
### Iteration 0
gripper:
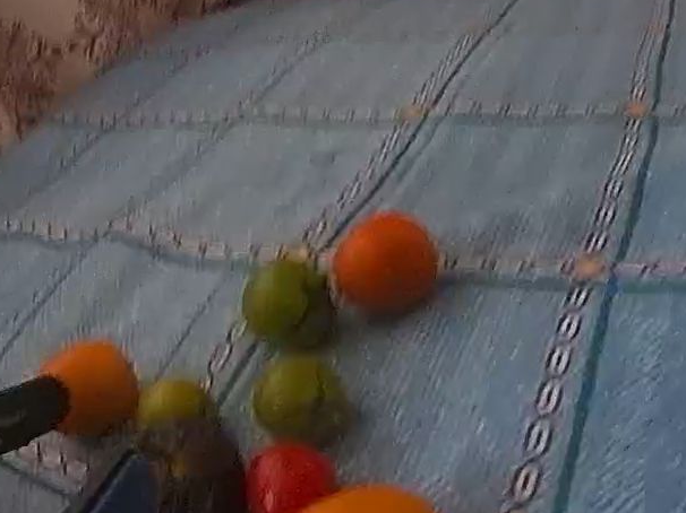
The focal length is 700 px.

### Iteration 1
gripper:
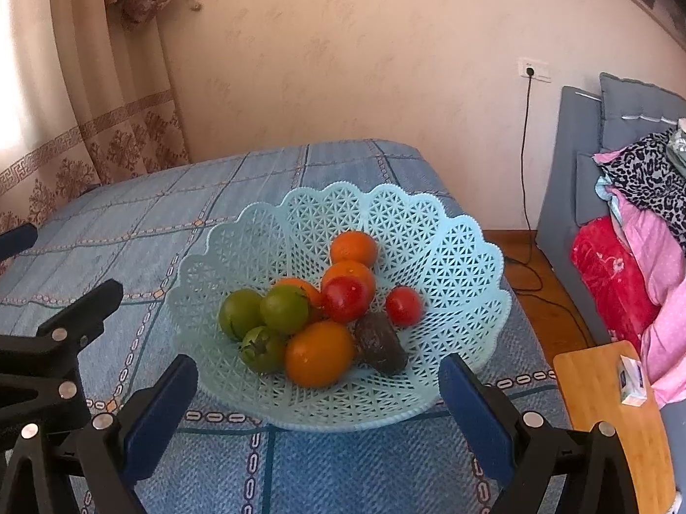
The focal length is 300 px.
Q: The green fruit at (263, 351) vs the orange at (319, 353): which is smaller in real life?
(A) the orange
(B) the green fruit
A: (B) the green fruit
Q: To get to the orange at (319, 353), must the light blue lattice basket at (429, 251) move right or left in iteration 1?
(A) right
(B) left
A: (B) left
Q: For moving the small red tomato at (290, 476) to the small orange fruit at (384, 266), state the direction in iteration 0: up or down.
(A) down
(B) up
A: (B) up
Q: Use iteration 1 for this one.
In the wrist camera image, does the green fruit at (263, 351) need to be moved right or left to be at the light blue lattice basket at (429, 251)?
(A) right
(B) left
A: (A) right
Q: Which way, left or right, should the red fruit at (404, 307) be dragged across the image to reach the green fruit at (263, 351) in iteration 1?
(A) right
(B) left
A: (B) left
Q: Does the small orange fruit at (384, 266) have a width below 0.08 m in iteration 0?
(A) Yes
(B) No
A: (A) Yes
